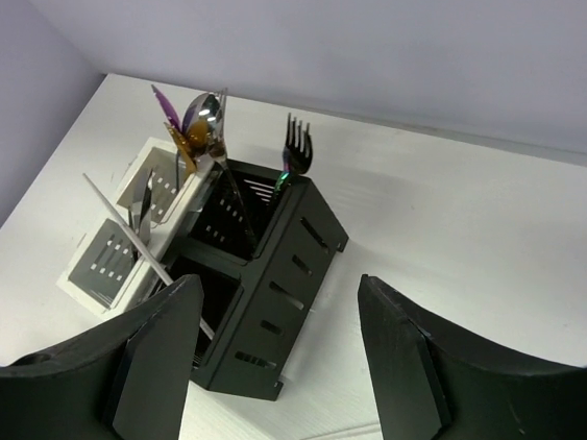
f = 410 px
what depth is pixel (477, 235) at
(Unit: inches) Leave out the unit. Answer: 16.0
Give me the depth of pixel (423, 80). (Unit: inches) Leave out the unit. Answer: 16.9
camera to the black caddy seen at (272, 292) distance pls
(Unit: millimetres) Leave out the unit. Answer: 345
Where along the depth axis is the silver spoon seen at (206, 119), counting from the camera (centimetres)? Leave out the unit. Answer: 36.5
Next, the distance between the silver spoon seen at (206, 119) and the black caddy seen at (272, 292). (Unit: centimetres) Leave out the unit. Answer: 16.3
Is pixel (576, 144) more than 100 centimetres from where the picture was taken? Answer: No.
